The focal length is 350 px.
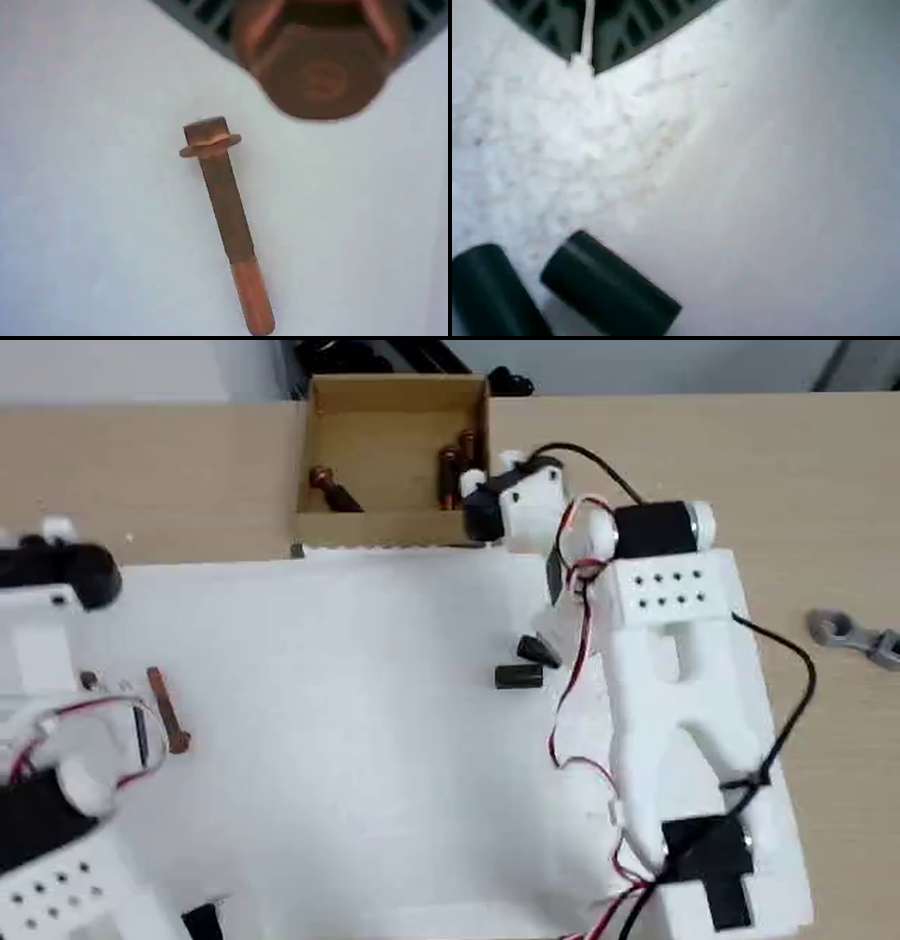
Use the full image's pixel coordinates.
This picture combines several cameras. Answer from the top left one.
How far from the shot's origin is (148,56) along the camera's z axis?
25.9 centimetres

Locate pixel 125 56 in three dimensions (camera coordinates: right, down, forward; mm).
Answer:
(-73, -83, 260)

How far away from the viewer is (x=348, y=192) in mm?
248

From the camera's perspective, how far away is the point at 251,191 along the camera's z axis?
0.252 m

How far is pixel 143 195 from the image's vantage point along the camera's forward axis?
10.05 inches

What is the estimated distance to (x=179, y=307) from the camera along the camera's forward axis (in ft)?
0.820

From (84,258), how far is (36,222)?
0.045m

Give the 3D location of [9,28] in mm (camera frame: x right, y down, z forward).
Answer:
(-165, -107, 264)

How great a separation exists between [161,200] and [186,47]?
0.113 meters

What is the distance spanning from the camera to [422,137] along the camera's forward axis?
0.248 m

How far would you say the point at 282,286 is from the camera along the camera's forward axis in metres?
0.247

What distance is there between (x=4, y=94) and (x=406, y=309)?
327 mm

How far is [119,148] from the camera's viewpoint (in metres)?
0.258
